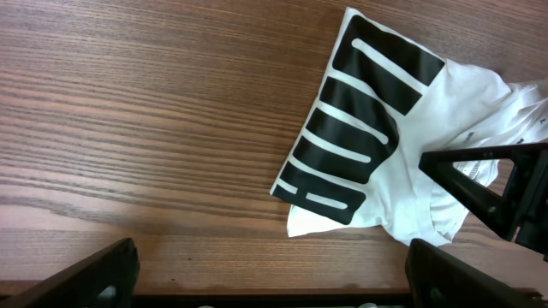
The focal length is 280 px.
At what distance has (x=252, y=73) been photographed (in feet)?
0.825

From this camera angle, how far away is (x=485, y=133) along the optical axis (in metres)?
0.238

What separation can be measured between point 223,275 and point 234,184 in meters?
0.118

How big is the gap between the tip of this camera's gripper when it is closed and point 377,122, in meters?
0.181

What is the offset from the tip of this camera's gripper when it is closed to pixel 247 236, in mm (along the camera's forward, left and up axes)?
(216, 30, -58)

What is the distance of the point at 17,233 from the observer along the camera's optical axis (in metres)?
0.270

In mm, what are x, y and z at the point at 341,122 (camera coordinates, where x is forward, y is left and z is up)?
(241, -58, 28)

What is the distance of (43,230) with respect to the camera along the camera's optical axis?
273 millimetres

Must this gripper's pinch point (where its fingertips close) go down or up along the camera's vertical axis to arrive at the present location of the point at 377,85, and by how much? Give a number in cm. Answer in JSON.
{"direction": "up", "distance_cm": 9.1}

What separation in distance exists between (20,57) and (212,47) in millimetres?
152

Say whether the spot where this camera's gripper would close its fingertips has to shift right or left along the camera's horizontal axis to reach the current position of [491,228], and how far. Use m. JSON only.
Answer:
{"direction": "right", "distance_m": 0.148}

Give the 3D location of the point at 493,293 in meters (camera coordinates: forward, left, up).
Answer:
(0.060, -0.048, -0.030)

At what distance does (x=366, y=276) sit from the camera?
0.360 m

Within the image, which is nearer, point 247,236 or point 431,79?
point 431,79

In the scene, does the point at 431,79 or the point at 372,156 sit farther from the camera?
the point at 372,156

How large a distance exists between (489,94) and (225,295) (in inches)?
13.41

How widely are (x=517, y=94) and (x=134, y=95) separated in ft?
1.059

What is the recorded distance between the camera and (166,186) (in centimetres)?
27.7

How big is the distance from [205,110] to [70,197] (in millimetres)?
157

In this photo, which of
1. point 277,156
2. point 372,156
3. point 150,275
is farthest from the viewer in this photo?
point 150,275

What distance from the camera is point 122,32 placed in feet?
0.739

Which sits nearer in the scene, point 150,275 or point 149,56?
point 149,56

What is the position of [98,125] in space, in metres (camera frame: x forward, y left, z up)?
(0.247, 0.157, 0.027)

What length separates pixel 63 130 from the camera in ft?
0.801

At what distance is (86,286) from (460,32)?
33.9 cm

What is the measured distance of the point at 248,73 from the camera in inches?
9.88

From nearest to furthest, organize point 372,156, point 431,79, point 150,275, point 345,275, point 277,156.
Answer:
point 431,79, point 372,156, point 277,156, point 150,275, point 345,275
